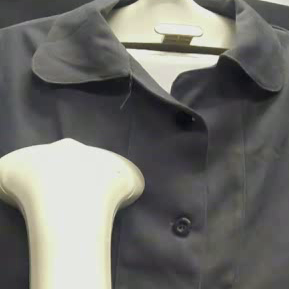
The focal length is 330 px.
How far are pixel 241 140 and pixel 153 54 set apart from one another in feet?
0.410

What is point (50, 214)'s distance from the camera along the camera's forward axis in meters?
0.143

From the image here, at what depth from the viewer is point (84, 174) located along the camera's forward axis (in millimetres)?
167

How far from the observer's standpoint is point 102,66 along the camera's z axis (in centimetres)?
28.2

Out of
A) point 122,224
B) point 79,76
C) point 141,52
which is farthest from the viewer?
point 141,52

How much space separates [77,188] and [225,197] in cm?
15.1

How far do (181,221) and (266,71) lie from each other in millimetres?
179

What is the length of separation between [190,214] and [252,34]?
20.5cm

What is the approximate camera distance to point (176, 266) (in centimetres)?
24.2

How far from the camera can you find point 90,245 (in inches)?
5.35

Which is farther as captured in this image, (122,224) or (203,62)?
(203,62)

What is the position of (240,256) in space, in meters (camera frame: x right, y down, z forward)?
(0.085, 0.103, 0.253)

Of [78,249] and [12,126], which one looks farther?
[12,126]

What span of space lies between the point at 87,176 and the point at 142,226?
0.106 m

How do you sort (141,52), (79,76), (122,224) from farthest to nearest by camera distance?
1. (141,52)
2. (79,76)
3. (122,224)

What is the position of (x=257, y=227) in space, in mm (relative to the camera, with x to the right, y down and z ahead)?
(100, 77, 263)

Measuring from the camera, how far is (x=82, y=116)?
275mm

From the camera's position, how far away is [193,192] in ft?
0.868

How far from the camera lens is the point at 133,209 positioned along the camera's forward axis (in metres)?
0.257

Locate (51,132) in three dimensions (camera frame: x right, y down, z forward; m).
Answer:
(-0.079, -0.013, 0.274)

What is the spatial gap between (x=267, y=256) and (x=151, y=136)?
0.155 m

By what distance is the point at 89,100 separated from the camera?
0.915ft
